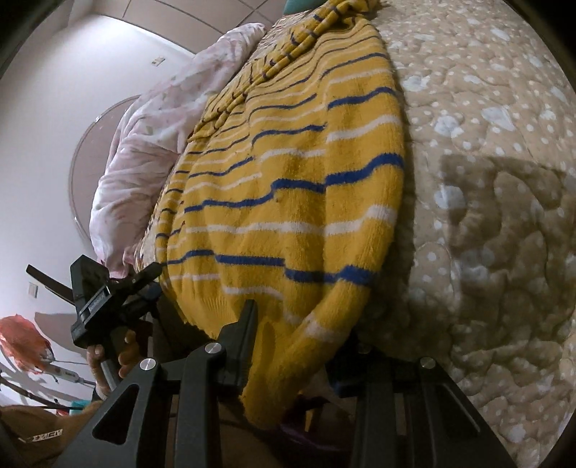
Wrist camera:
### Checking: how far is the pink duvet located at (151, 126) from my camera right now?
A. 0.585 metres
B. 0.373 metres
A

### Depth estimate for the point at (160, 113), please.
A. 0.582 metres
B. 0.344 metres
A

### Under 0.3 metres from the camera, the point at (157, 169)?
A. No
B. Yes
A

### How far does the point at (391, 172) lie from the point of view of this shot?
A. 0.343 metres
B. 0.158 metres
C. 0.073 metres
C

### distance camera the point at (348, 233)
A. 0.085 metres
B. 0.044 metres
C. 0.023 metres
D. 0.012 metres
A

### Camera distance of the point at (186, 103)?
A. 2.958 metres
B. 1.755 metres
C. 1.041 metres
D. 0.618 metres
D

